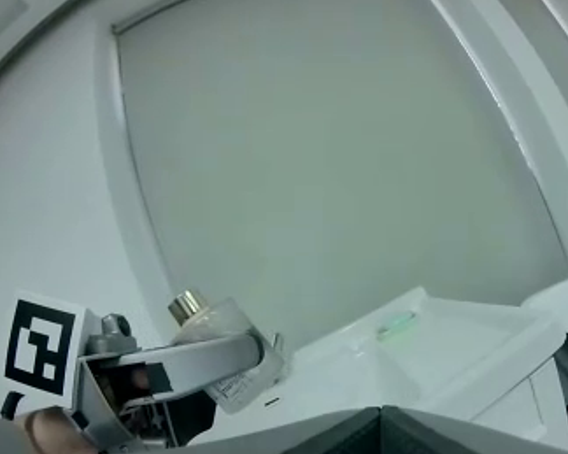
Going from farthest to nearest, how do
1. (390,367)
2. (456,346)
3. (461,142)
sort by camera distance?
(461,142) → (390,367) → (456,346)

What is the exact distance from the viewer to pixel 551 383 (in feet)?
0.628

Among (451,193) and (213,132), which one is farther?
(213,132)

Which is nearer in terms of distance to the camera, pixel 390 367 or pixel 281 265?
pixel 390 367

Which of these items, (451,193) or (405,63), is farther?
(405,63)

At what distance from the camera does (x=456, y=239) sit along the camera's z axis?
0.848 meters

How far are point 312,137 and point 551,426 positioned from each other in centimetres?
105.8

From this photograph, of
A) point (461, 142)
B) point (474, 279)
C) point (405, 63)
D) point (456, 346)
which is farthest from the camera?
point (405, 63)

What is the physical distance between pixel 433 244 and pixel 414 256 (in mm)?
92

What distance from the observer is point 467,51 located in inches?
40.21

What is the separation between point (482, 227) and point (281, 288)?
81.2cm

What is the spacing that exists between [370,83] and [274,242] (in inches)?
29.59

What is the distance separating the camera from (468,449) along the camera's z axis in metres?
0.043

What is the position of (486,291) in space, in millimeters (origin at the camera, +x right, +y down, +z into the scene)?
(762, 232, 788)

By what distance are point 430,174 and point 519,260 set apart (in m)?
0.534

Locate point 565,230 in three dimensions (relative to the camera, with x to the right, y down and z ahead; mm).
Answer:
(1217, -48, 748)

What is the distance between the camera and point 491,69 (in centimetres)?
93.5

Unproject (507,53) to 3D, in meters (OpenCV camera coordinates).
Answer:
(0.886, -0.844, 0.823)

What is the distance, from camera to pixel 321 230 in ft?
3.028

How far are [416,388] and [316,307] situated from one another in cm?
56.2

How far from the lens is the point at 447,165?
0.912 metres

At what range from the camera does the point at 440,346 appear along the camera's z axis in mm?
387

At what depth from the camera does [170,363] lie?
6.52 inches
